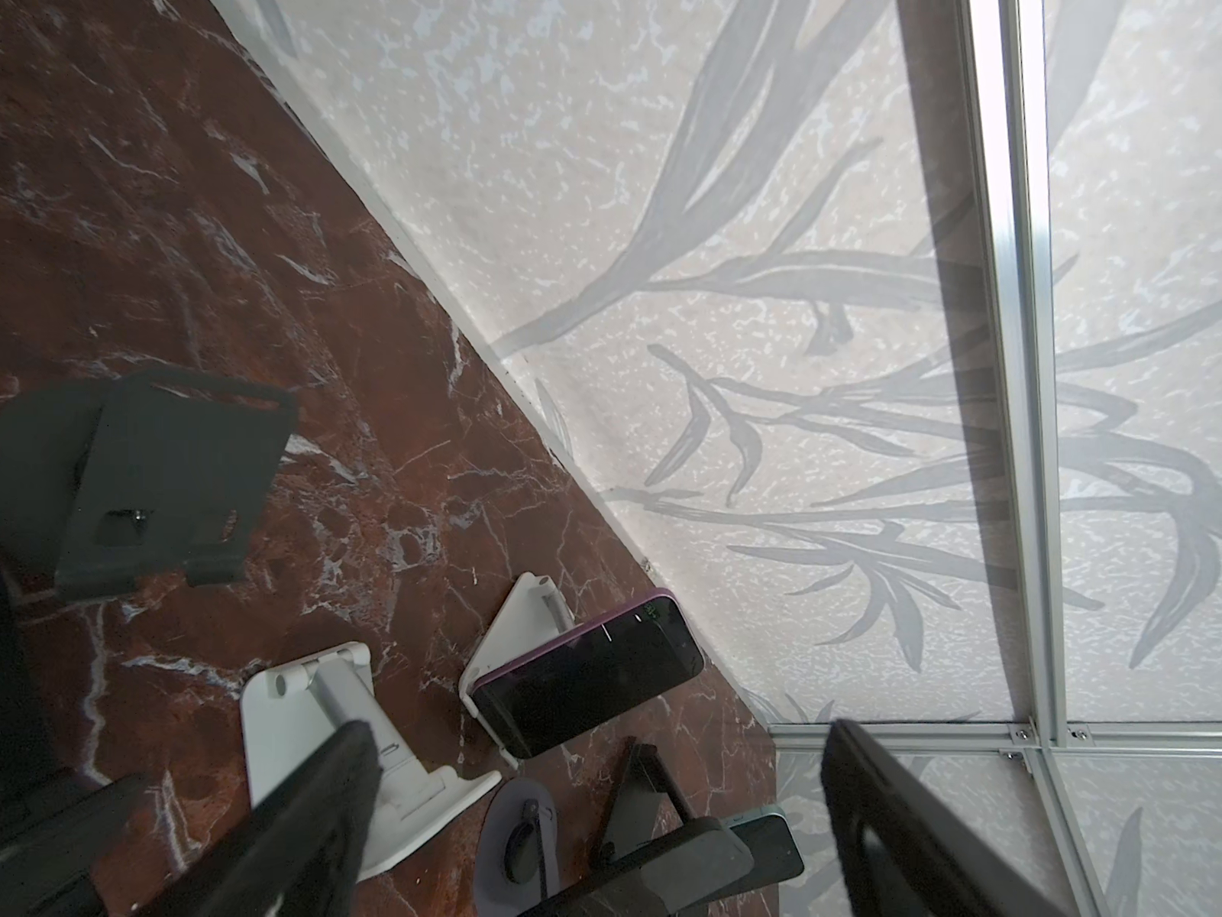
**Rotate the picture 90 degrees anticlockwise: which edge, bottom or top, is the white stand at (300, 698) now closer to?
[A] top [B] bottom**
B

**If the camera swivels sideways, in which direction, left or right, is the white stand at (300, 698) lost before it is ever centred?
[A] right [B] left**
A

